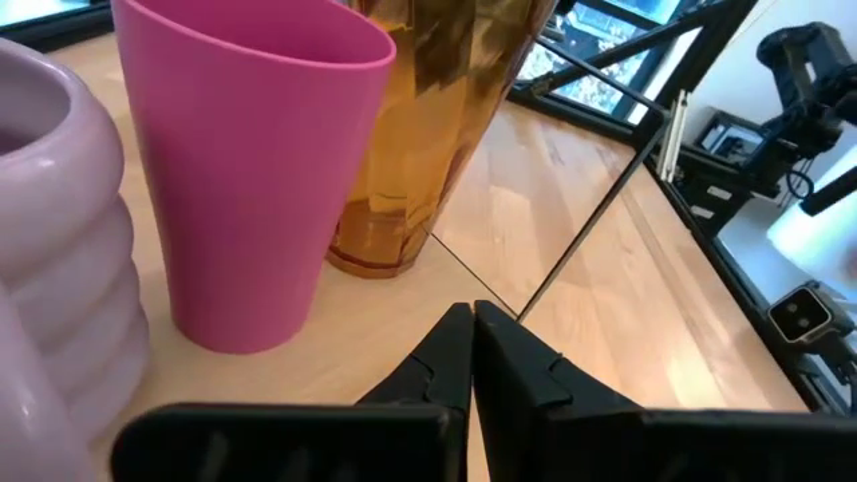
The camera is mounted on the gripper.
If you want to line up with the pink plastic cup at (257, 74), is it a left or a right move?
Left.

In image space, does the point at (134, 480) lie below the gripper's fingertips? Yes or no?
Yes.

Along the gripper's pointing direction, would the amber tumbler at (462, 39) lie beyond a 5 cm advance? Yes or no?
Yes.

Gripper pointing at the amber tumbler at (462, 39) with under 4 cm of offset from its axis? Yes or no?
No.

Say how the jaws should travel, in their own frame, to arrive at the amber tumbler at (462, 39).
0.1 cm right / 7.2 cm up / 7.7 cm forward.

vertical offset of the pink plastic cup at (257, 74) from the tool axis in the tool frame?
5.9 cm up.

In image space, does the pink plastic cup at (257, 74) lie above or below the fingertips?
Above.

